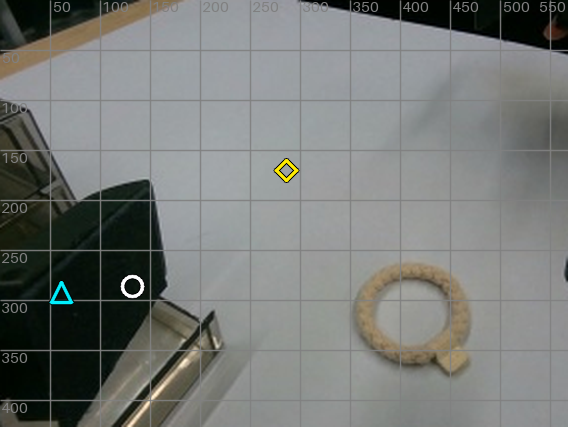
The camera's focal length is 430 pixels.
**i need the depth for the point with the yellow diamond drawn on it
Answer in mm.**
303 millimeters

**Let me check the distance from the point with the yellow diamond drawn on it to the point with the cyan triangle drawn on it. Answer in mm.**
243 millimeters

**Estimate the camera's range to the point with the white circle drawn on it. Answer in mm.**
84 millimeters

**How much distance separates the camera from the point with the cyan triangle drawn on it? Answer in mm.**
67 millimeters

